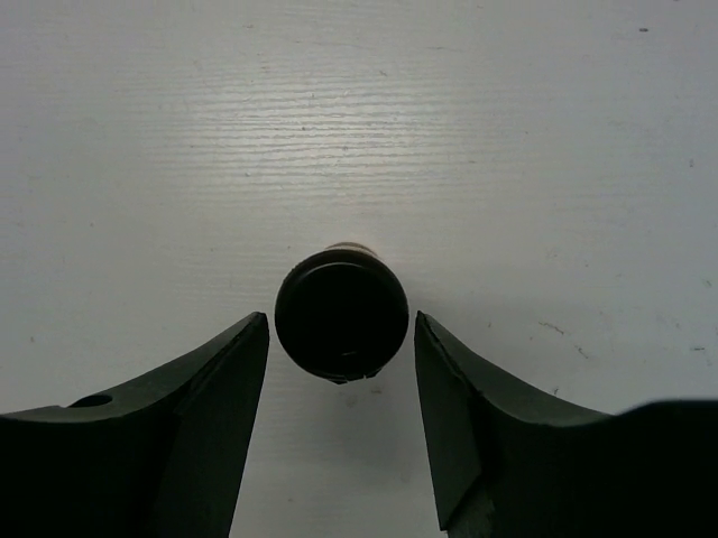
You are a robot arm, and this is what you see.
point-to-point distance the surface at column 638, row 68–the surface at column 138, row 429:
27.3 cm
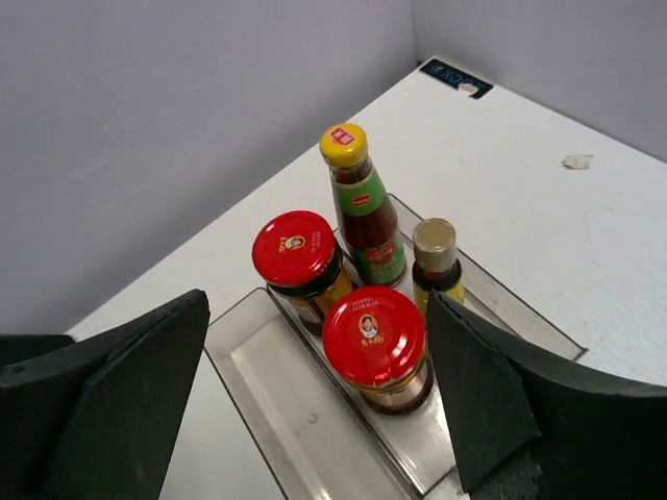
point-to-point distance the surface at column 55, row 105–the surface at column 220, row 105:
16.9 cm
